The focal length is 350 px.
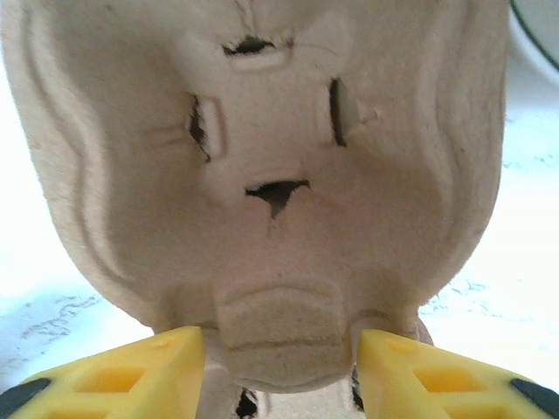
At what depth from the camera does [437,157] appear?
0.09m

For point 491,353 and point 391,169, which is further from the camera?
point 491,353

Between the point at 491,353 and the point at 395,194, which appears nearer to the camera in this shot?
the point at 395,194

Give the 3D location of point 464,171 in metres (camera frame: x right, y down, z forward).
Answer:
(0.047, -0.010, 0.088)

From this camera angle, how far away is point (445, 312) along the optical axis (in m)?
0.20

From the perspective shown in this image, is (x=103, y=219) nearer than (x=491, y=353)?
Yes

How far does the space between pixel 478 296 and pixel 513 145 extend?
0.09 meters

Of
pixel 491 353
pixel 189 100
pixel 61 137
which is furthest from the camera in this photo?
pixel 491 353

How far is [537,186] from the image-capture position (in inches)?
7.81

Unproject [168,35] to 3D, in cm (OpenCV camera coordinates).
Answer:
(-3.0, -4.7, 9.1)

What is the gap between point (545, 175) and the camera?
19.8cm

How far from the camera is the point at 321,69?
9.7 cm

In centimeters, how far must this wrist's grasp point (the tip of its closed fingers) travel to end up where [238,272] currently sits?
2.3

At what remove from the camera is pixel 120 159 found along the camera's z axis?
0.09 meters

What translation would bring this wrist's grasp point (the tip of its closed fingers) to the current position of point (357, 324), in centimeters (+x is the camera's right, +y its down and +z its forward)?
(2.1, -0.4, 0.2)

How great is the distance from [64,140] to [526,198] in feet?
0.75

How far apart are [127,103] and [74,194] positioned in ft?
0.09

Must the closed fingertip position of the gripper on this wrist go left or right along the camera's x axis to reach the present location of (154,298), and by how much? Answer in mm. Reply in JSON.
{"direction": "left", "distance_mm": 35}

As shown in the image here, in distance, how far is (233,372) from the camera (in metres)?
0.09

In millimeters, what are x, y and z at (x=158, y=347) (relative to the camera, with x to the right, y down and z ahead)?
(-27, 31, 78)

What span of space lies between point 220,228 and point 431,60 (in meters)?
0.07

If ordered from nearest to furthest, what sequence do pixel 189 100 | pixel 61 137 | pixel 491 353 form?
pixel 61 137 < pixel 189 100 < pixel 491 353

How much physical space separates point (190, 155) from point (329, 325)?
0.214ft

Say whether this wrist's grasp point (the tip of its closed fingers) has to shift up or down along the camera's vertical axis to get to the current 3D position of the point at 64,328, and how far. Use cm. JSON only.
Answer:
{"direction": "down", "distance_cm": 2.4}

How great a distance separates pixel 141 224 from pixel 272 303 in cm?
4.3

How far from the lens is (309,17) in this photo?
0.288 ft

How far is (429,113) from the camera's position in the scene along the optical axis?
0.282 feet
